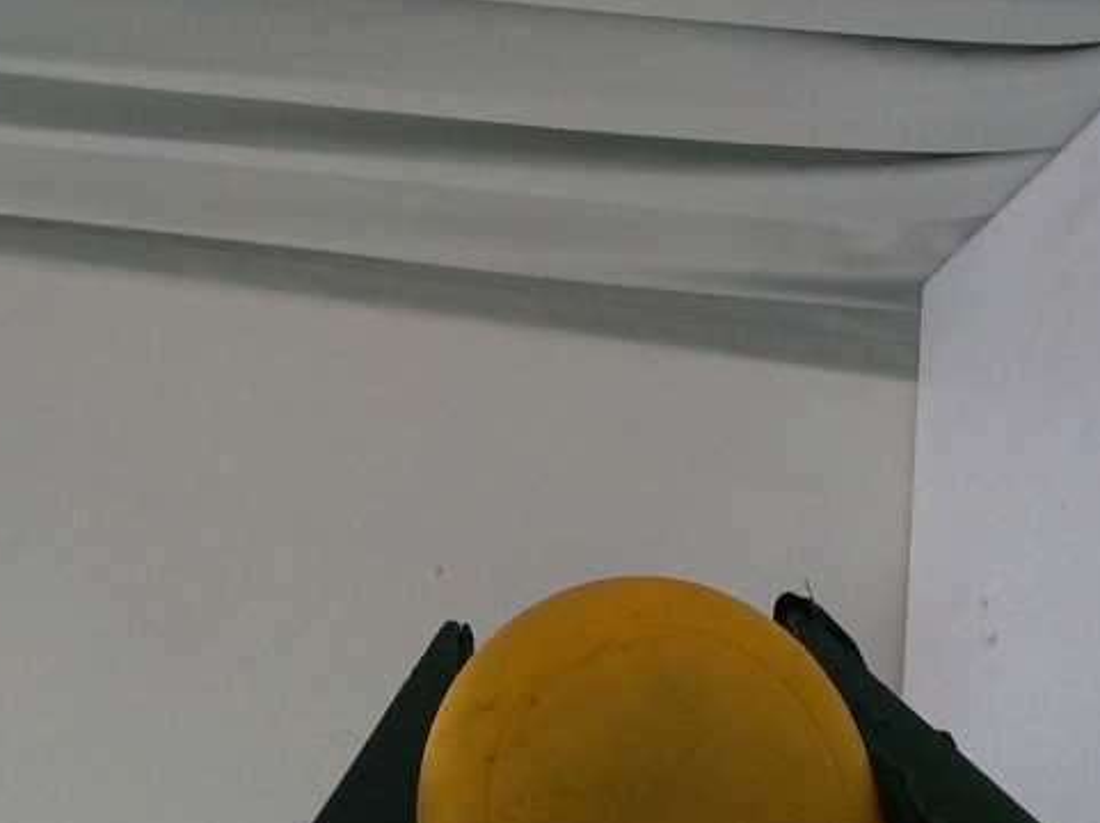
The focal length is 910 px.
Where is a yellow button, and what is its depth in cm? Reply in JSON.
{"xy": [646, 782], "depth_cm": 6.8}
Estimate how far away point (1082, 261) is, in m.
0.575
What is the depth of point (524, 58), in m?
0.536
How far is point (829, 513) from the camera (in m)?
0.833
